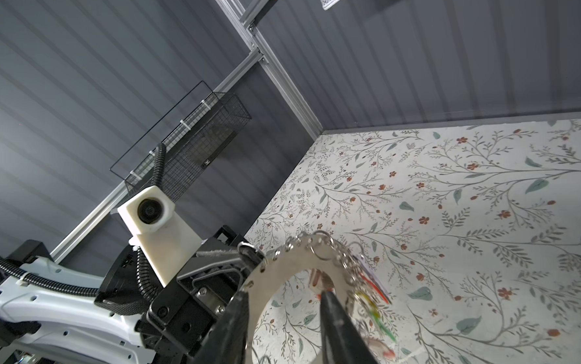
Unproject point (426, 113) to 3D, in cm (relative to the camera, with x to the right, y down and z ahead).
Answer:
(35.2, -16.8, 57.7)

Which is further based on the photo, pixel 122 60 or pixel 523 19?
pixel 122 60

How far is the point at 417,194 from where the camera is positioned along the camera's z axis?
455mm

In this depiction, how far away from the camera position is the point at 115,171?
0.613 metres

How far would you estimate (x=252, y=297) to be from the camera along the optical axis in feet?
0.399

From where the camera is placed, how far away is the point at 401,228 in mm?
433

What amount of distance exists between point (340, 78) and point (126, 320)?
709mm

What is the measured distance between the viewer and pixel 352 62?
604 millimetres

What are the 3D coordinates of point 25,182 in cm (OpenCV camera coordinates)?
(-65.8, 0.0, 52.4)

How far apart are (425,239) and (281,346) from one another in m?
0.327

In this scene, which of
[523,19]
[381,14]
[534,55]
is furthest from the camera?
[381,14]

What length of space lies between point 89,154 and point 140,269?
545mm

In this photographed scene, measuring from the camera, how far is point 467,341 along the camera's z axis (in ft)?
0.940

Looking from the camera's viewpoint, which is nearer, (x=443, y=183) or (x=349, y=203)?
(x=443, y=183)

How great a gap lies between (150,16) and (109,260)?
0.676m

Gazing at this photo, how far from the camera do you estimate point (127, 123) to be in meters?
0.614

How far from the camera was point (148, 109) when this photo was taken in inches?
25.01

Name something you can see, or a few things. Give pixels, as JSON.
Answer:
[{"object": "plate", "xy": [280, 262]}]
